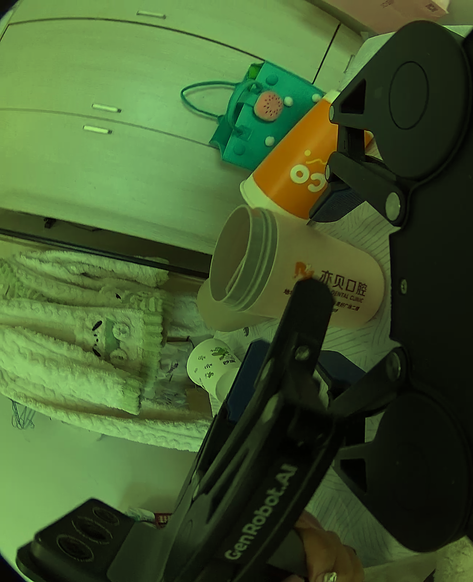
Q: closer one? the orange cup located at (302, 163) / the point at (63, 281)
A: the orange cup located at (302, 163)
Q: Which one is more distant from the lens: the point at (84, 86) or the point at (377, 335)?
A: the point at (84, 86)
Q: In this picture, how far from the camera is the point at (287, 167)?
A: ~21.7 cm
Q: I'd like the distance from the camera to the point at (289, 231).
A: ~13.8 cm
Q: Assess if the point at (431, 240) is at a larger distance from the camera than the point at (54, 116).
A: nope
